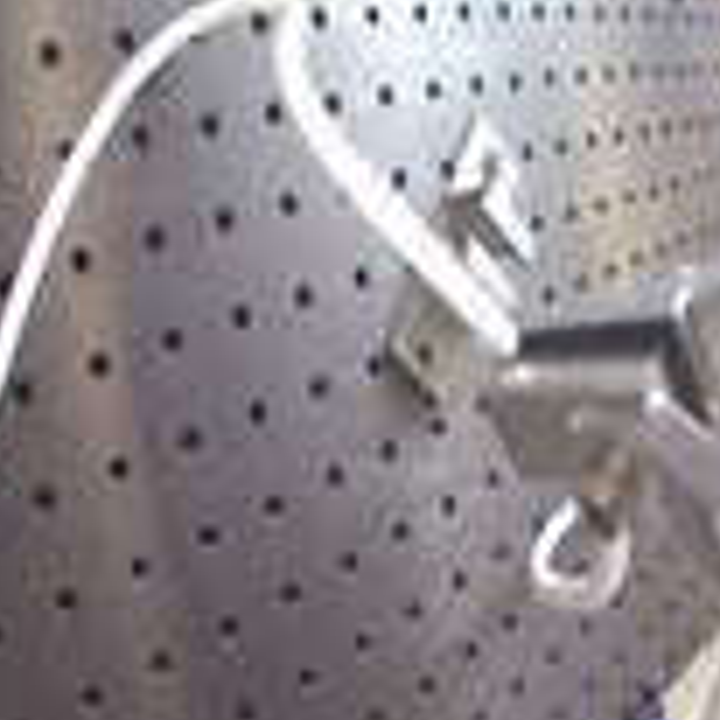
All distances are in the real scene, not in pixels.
point x=353, y=492 to point x=318, y=471 straight line: 1.6 cm.
point-to-point distance point x=52, y=325–point x=122, y=576: 6.0 cm.
point x=122, y=576 depth estimate: 21.1 cm.
point x=353, y=492 depth from viewpoint: 25.9 cm.
Euclidean point x=380, y=597–point x=360, y=520: 2.4 cm.
point x=52, y=325 distance to camera: 20.1 cm.
point x=555, y=283 or point x=360, y=520 in front: Point x=360, y=520.
